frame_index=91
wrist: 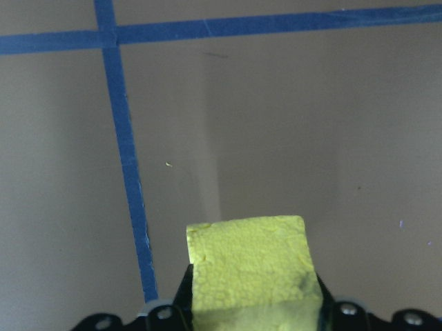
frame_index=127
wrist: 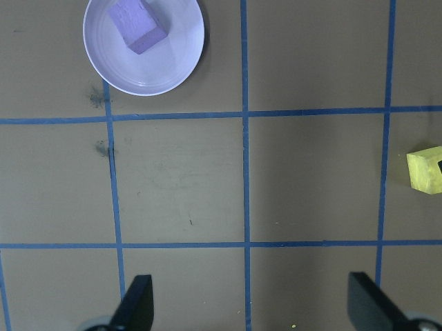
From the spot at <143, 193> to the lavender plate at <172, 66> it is 23.3 centimetres.
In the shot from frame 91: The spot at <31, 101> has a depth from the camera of 18.8 centimetres.
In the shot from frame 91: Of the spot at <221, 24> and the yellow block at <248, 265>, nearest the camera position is the yellow block at <248, 265>.
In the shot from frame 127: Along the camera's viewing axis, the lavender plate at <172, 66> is 54.3 centimetres out.
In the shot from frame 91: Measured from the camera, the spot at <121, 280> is 23.0 centimetres away.
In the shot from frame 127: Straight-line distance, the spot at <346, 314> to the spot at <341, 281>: 6.9 centimetres.
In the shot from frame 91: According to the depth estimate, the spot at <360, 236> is 23.5 centimetres from the camera.
